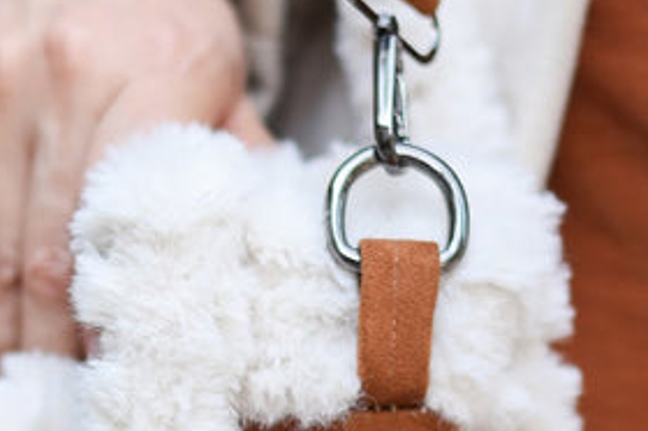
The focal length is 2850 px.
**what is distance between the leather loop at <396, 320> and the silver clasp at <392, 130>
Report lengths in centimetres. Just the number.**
4

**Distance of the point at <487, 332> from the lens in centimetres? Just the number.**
53

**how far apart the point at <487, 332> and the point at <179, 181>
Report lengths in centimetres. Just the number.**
6

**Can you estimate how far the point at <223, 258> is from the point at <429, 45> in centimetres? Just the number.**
8

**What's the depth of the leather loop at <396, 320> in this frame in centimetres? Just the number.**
52

